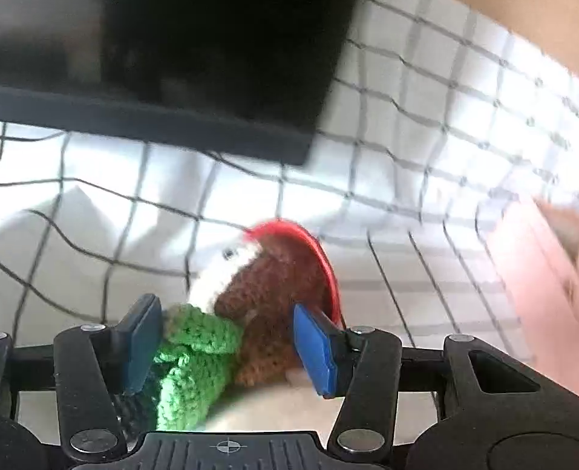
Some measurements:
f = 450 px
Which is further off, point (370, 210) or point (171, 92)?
Point (370, 210)
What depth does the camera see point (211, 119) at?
18.5 centimeters
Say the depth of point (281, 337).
18.3 centimeters
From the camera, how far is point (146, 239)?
24.0 centimeters
